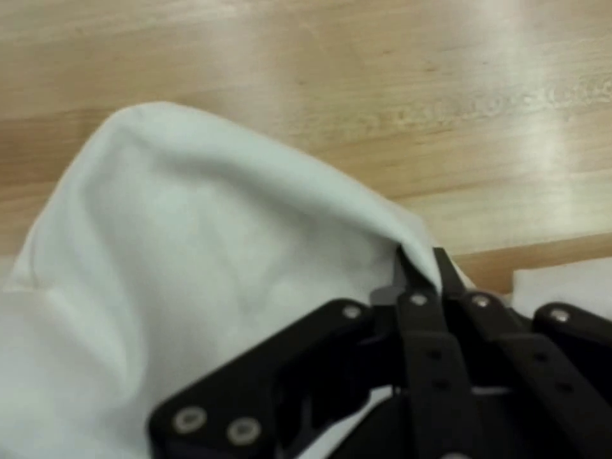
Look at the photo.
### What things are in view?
White cloth, black gripper, wooden surface

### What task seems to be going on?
The gripper seems to be handling a white cloth, perhaps to fold or move it.

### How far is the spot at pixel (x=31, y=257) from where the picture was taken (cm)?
around 19.3 cm

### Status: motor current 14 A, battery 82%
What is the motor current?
14 A

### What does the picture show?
A black robotic gripper is holding the edge of a white cloth on a light wooden surface.

